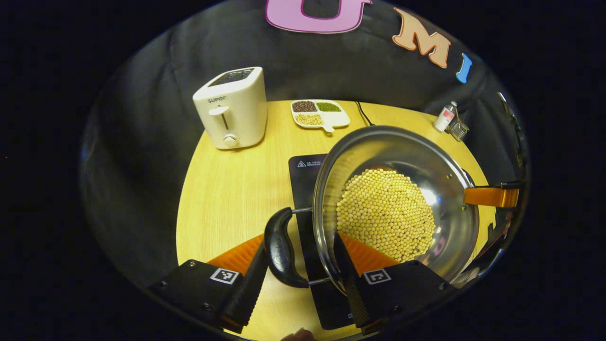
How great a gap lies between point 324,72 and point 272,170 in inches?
14.68

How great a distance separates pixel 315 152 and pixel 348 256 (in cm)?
25.7

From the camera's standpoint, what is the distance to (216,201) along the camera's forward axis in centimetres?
23.8

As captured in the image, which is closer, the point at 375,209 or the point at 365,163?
the point at 375,209

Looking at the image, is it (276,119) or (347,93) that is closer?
(276,119)

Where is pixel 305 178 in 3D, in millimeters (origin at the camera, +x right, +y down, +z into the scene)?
(3, 8, 225)

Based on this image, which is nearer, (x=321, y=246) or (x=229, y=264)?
(x=229, y=264)

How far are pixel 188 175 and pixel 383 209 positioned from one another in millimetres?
377

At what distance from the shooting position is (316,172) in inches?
9.13

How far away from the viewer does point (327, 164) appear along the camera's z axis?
0.493 ft

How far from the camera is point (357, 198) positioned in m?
0.19

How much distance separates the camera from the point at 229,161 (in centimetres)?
29.4

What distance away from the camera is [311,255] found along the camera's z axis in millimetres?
161

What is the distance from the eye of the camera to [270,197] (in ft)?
0.83

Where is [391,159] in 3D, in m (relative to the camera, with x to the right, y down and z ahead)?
(0.142, -0.026, 0.212)

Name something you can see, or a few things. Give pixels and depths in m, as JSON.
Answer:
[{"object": "induction cooktop", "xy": [303, 170], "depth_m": 0.233}, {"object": "pot", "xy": [396, 205], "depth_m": 0.186}, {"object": "desk", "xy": [227, 189], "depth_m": 0.255}]

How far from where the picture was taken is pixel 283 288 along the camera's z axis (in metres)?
0.16

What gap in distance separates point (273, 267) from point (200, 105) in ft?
0.97
